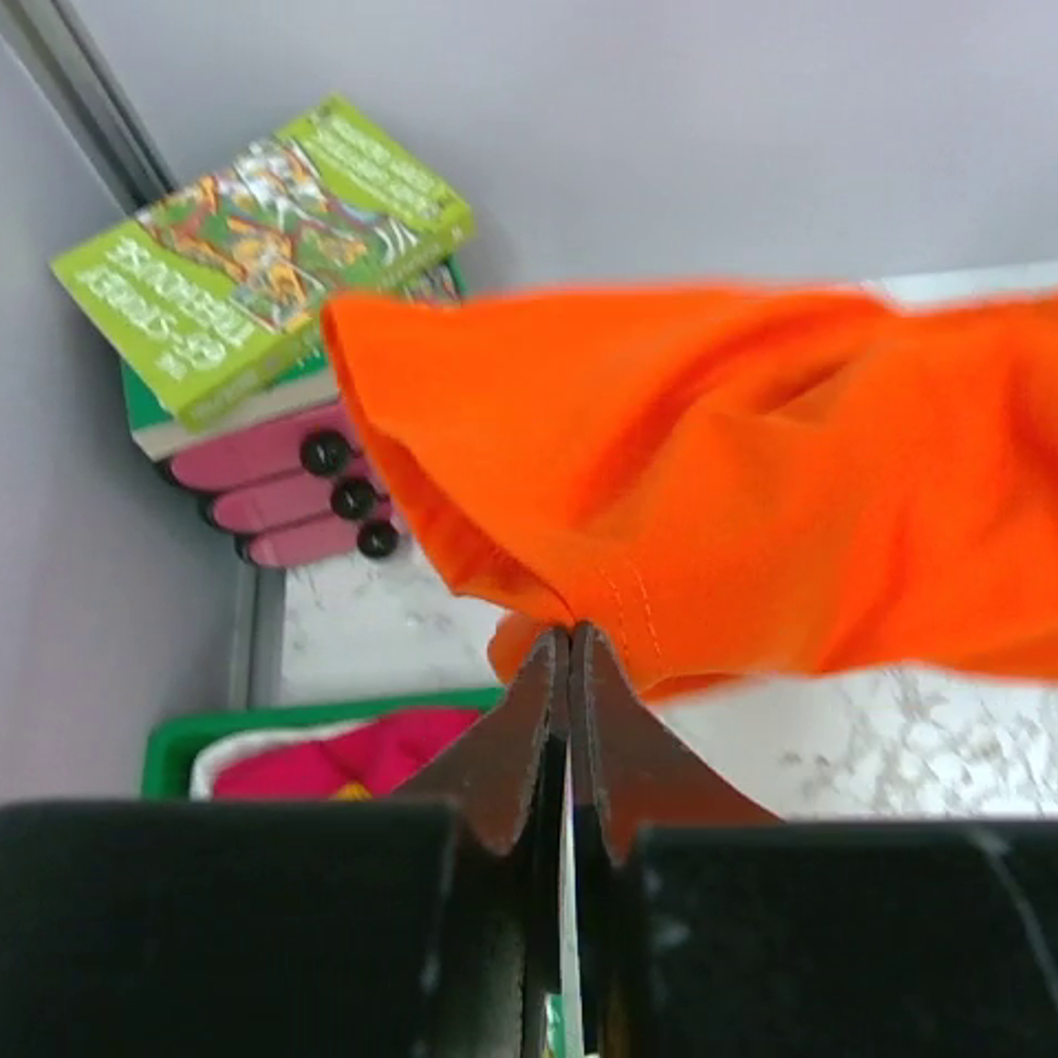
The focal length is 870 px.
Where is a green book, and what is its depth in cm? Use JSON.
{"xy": [206, 287], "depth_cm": 46.2}
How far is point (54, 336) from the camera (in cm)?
47.6
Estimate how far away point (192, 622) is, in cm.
60.3
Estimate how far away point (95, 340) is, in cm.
51.6
